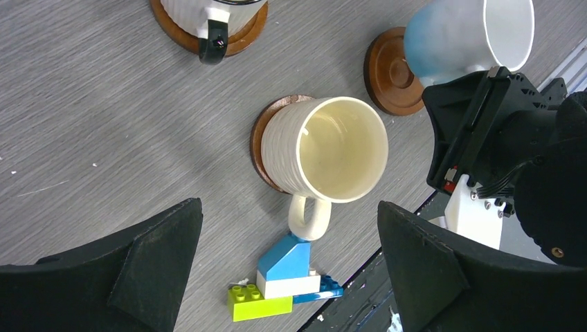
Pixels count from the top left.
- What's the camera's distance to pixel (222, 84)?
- Somewhere near 0.300m.
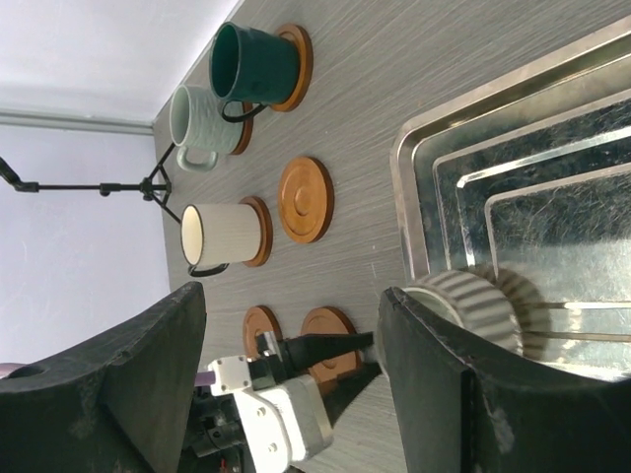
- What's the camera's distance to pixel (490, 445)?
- Somewhere near 0.065m.
